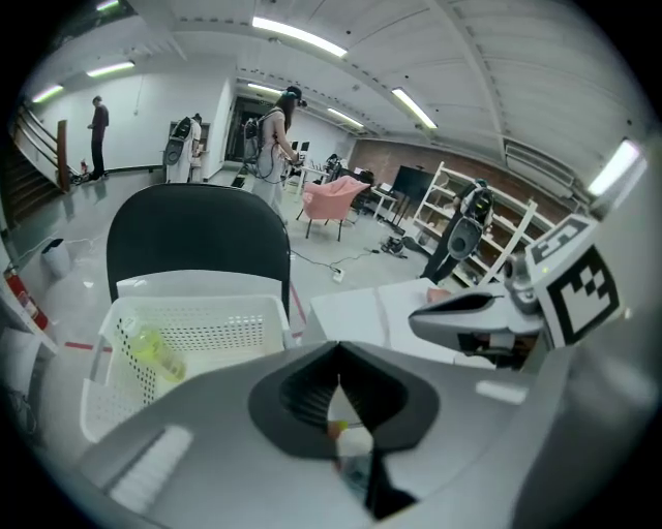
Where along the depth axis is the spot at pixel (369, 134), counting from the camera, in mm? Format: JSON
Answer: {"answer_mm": 4779}
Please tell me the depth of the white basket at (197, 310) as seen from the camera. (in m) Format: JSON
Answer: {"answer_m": 0.236}
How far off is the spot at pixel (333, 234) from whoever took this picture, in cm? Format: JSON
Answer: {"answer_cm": 232.5}
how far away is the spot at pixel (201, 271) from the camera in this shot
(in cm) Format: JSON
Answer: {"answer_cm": 28.1}
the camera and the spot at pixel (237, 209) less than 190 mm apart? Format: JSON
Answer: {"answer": false}
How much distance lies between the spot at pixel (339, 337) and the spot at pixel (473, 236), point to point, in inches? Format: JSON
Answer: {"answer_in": 71.3}
